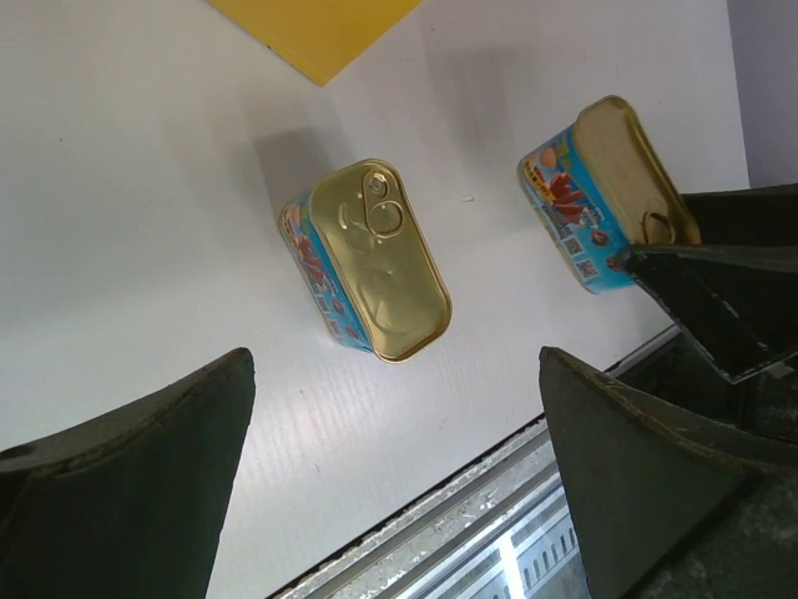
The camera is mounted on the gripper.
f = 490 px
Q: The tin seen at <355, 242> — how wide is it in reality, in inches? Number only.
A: 2.6
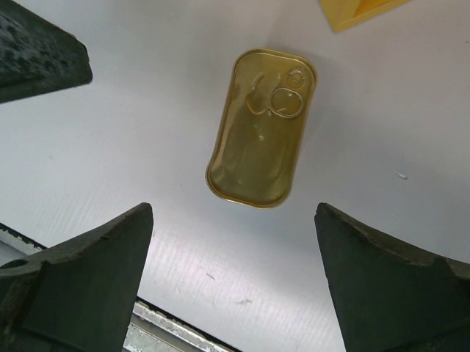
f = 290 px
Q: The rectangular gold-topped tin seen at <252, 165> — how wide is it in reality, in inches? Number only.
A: 2.1
